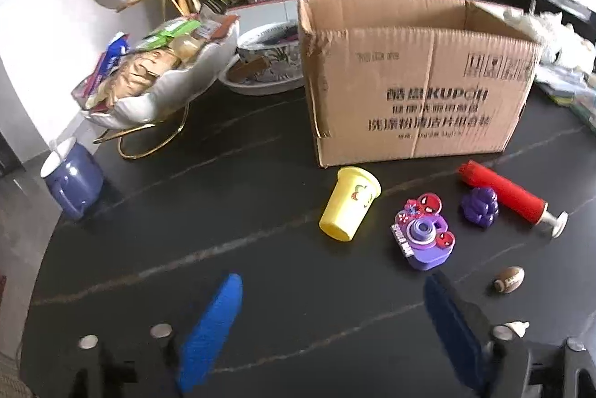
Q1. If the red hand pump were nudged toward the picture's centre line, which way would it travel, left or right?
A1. left

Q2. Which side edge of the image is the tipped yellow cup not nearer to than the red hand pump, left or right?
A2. right

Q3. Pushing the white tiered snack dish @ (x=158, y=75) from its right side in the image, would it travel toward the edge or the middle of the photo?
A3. the edge

